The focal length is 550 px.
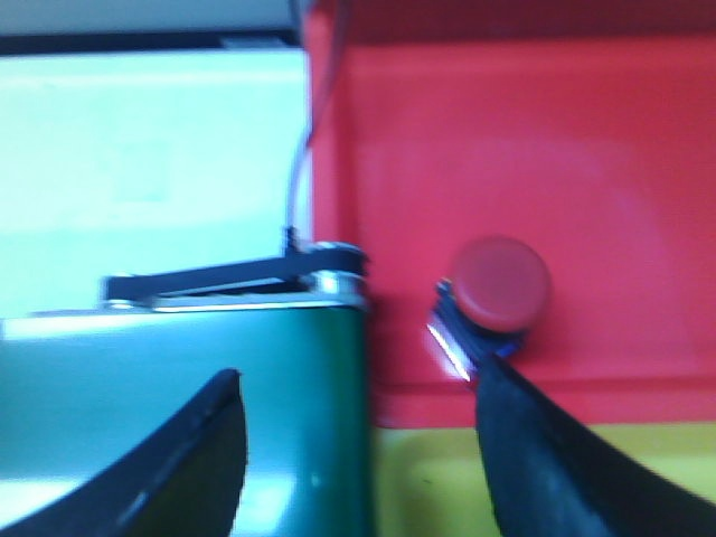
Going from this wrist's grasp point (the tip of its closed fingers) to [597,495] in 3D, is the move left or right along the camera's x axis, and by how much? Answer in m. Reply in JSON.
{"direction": "right", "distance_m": 0.027}

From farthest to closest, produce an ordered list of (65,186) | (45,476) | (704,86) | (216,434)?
(704,86), (65,186), (45,476), (216,434)

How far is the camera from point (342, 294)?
0.213 m

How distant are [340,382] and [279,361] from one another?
0.024m

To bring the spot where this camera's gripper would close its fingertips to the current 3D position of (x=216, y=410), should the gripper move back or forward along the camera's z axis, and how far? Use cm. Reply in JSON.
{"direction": "back", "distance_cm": 2.1}

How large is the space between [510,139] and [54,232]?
26.4 cm

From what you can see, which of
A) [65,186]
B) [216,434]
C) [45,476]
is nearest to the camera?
[216,434]

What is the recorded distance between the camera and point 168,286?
22.7 cm

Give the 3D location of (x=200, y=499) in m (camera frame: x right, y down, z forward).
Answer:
(-0.024, 0.038, 0.087)

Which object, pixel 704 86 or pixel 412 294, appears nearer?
pixel 412 294

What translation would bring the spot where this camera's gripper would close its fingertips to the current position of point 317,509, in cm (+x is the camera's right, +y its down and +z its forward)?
(-1.6, 5.3, 6.8)

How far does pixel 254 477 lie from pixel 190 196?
0.582 ft

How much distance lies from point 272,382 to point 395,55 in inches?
9.24

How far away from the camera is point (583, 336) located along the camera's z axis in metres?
0.278

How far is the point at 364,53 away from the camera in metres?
0.349

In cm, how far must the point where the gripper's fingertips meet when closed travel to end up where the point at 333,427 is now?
8.4

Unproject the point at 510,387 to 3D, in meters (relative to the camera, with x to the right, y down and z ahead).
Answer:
(0.028, 0.024, 0.100)

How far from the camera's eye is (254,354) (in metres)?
0.204

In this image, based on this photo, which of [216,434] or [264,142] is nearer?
[216,434]

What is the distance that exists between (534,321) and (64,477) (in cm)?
17.3

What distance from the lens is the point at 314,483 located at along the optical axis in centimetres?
18.8

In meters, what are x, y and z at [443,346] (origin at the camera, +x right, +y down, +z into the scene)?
(0.044, 0.045, 0.272)

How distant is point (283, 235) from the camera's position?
0.293 metres

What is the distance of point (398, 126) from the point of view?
33.1 cm

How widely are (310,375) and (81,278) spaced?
6.37 inches

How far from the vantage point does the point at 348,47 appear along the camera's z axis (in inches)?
13.46
